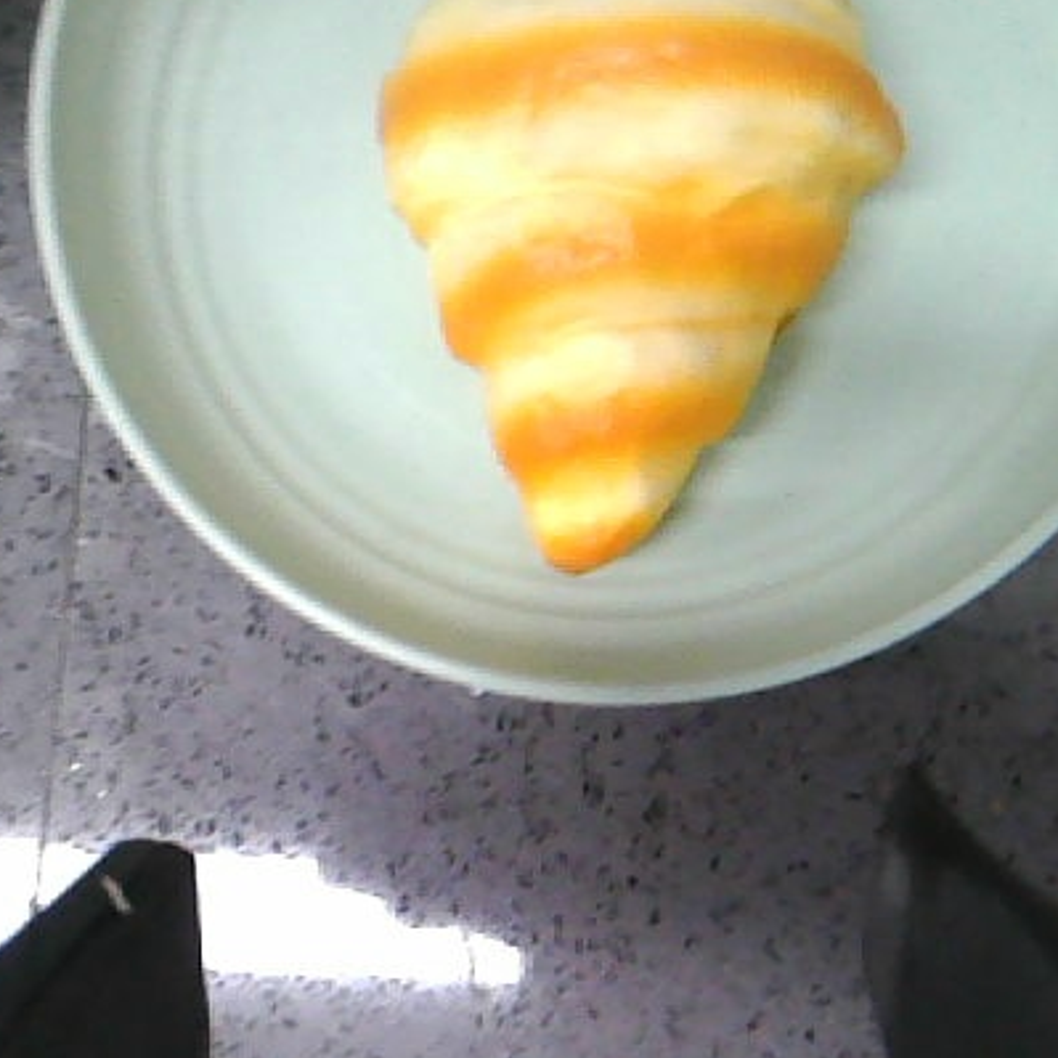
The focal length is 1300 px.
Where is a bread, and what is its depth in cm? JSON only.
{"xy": [632, 149], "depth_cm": 19.1}
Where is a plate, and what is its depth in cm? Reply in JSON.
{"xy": [993, 346], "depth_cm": 22.6}
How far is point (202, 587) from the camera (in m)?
0.24
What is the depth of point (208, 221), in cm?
23.8
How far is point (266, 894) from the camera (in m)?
0.23
